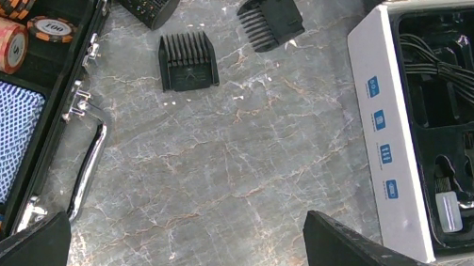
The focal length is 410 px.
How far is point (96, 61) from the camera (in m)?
0.354
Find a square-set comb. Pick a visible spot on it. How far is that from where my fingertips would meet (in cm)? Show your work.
Where the fingertips would meet: at (186, 223), depth ≈ 14.9 cm
Square-set comb: at (269, 16), depth ≈ 36.4 cm
Ahead = object depth - fingertip depth = 36.4 - 14.9 = 21.5 cm
Right of the fingertips ≈ 7.1 cm
Down from the fingertips ≈ -15.8 cm
Distance = √(ahead² + right² + down²) = √(21.5² + 7.1² + (-15.8)²) = 27.6 cm
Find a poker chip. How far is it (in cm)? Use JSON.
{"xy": [54, 30], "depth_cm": 32.6}
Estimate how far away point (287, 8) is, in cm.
35.9
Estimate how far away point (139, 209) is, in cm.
34.4
